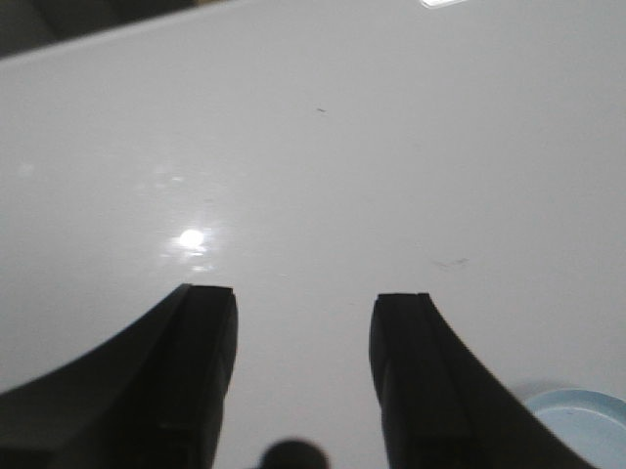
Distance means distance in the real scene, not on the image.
**Question:** Please determine how far apart the point at (247, 413) and the point at (341, 299) are. Reply in plain English.
**Answer:** It comes to 5.2 inches.

**Question:** What's the camera depth reading for the point at (247, 413)? Reply in plain English.
**Answer:** 16.7 inches or so.

**Question:** Estimate the distance between the camera and the point at (558, 392). Reply in plain English.
**Answer:** I'd say 16.8 inches.

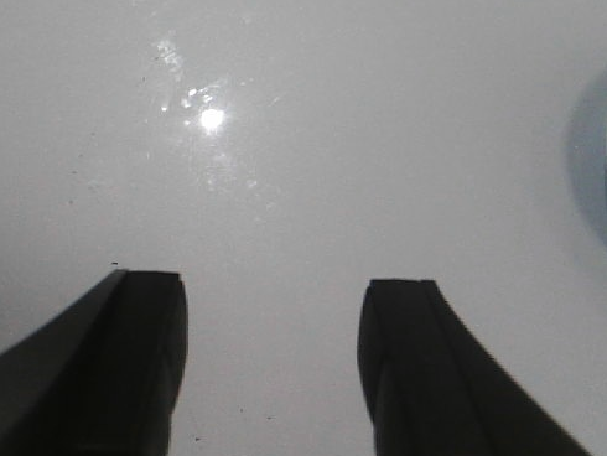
**Question:** Please determine how far apart the point at (212, 205) and the point at (187, 167) are. Reply in plain English.
**Answer:** It comes to 1.3 inches.

**Question:** What's the camera depth reading for the point at (278, 72)? Reply in plain English.
**Answer:** 16.5 inches or so.

**Question:** Estimate the distance between the camera and the point at (164, 353). Reply in plain English.
**Answer:** I'd say 3.8 inches.

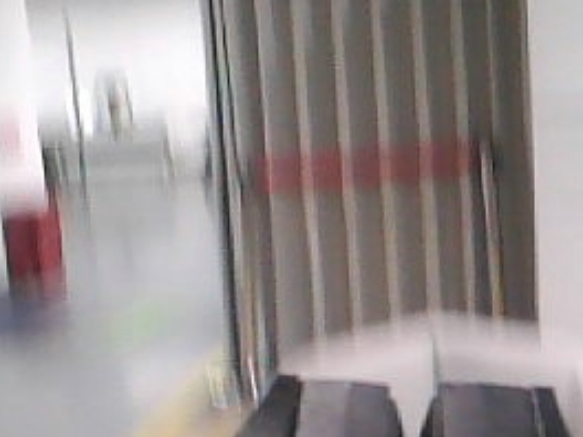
**Question:** Please determine how far apart the point at (438, 365) and the point at (365, 374) are. Reply in plain English.
**Answer:** It comes to 3.2 inches.

**Question:** What's the camera depth reading for the point at (365, 374)? Reply in plain English.
**Answer:** 46.3 inches or so.

**Question:** Estimate the distance between the camera and the point at (438, 365). Reply in plain English.
**Answer:** I'd say 46.7 inches.

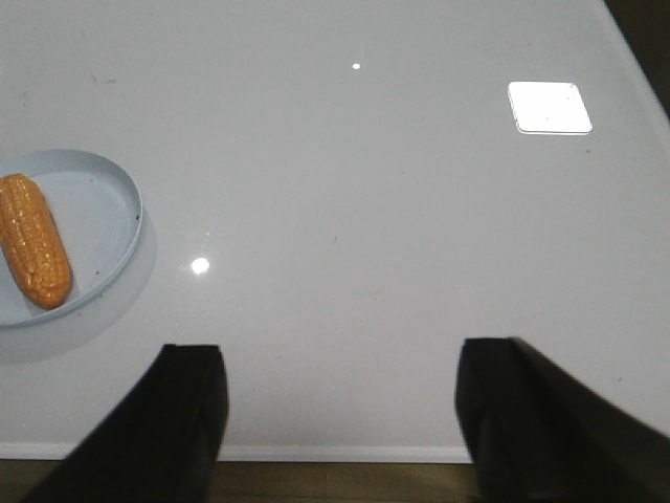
**Question:** Please determine how far apart the point at (207, 179) and the point at (183, 387) are. Reply in plain English.
**Answer:** It comes to 16.6 inches.

**Question:** What's the camera depth reading for the point at (649, 435)? Reply in plain English.
**Answer:** 3.0 inches or so.

**Question:** Estimate the distance between the camera and the point at (207, 179). Reply in plain English.
**Answer:** I'd say 19.6 inches.

